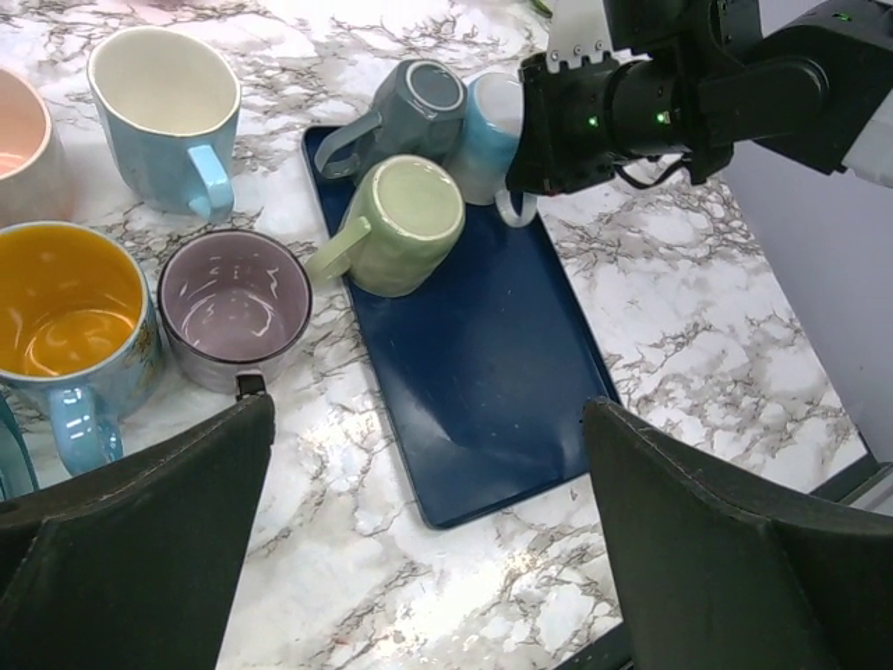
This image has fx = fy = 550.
Up or down in the image: which way must the purple cup @ (233,289) move to reach the blue mug @ (165,91)? up
left or right: which way does the dark blue rectangular tray @ (489,363) go to reach the purple cup @ (233,289)? left
Taking the green mug @ (405,219) as the fixed target, in which direction, right or left, must the blue mug @ (165,91) travel within the frame? right
Ignoring left and right, is the blue mug @ (165,91) up or down from the dark blue rectangular tray @ (489,363) in the picture? up
